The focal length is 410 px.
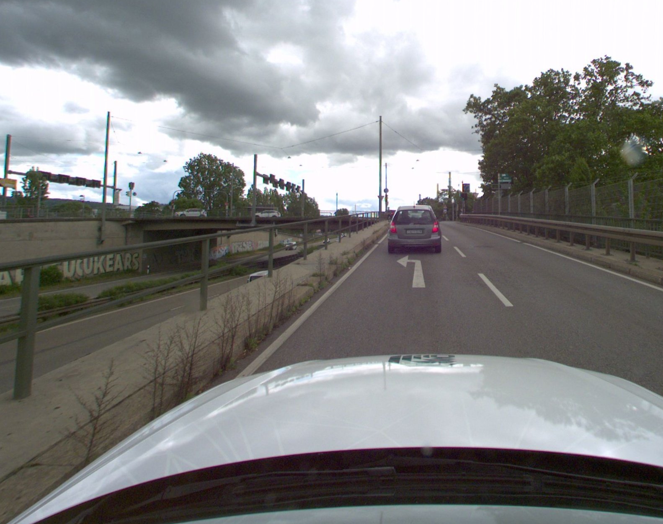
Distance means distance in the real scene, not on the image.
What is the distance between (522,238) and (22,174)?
67.7 metres

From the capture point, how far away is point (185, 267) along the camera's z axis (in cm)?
6530

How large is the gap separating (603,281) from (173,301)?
28421mm

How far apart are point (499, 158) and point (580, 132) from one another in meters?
11.0

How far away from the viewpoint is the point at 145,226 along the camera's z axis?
186ft

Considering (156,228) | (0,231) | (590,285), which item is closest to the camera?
(590,285)

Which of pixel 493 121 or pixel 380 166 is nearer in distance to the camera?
pixel 493 121

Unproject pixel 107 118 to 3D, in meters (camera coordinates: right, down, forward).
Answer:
(-24.18, -16.05, 49.58)

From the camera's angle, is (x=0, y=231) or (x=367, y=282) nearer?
(x=367, y=282)

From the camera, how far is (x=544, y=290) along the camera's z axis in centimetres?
675

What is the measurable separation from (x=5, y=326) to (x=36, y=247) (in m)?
23.1

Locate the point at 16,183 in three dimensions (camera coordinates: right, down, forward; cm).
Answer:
(-3612, -977, 5624)

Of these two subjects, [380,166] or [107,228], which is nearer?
[380,166]

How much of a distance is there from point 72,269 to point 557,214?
155ft

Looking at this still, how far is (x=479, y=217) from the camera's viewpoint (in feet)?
99.9

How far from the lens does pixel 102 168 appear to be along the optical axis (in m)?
49.8

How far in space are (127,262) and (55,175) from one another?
23.0 meters

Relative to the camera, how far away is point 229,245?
85910 millimetres

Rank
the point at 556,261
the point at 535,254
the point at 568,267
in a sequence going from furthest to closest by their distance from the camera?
the point at 535,254 → the point at 556,261 → the point at 568,267

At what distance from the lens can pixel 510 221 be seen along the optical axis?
20518mm

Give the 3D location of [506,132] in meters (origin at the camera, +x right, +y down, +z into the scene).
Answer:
(12.87, -9.20, 27.03)

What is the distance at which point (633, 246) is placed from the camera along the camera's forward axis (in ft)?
28.7

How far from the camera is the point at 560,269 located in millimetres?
8573
